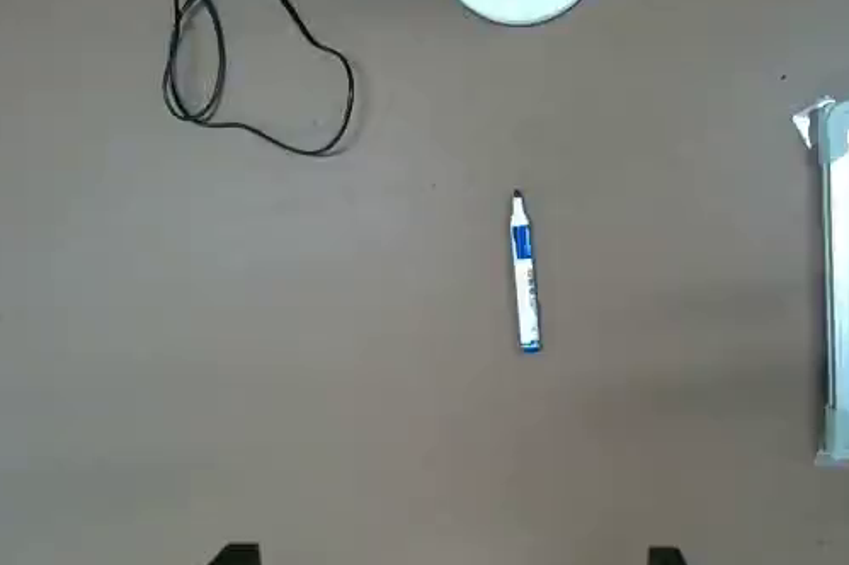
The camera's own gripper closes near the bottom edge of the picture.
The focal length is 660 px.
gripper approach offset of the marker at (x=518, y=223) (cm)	41
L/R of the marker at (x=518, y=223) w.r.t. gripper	right
